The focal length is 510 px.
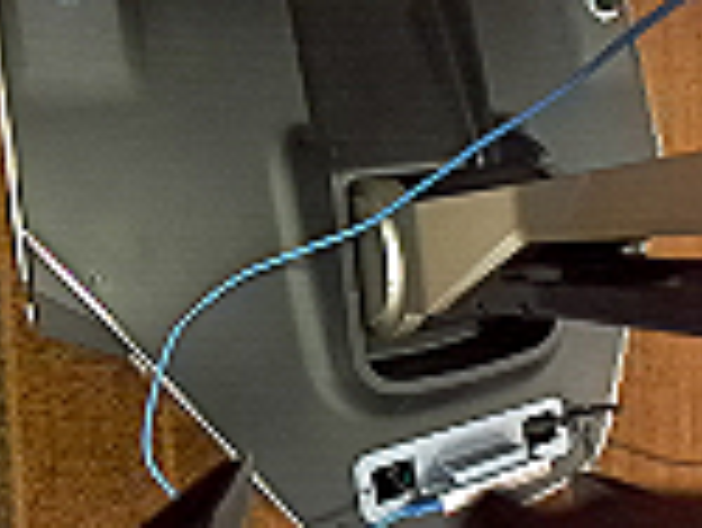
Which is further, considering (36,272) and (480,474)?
(480,474)

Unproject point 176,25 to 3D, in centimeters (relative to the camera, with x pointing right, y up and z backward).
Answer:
(-13.6, 18.7, -39.2)

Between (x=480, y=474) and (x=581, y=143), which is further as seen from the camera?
(x=581, y=143)

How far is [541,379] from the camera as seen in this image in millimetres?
501

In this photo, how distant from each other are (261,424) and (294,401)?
3.0 centimetres

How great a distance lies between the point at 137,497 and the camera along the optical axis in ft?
2.160

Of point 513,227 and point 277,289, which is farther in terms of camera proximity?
point 277,289

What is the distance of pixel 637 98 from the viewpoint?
59.4 centimetres

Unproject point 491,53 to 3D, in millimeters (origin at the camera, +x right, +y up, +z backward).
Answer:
(138, 209, -513)

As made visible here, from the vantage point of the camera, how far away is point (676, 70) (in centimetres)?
105.6

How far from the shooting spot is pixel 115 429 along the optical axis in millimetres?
648

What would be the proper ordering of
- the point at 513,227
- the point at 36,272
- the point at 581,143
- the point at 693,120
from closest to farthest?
the point at 513,227 → the point at 36,272 → the point at 581,143 → the point at 693,120

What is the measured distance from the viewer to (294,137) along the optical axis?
412 mm

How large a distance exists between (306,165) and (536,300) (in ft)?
0.680

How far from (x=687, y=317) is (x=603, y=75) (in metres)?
0.433

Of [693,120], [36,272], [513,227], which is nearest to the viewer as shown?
[513,227]

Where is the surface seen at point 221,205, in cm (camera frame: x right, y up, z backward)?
(-10.0, 4.6, -38.9)

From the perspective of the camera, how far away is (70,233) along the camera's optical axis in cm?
35.2

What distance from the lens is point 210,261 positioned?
0.382 m

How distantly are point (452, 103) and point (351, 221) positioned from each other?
0.708ft

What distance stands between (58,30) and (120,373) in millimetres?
436

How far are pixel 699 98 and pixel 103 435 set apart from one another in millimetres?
1258

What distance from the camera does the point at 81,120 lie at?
14.20 inches
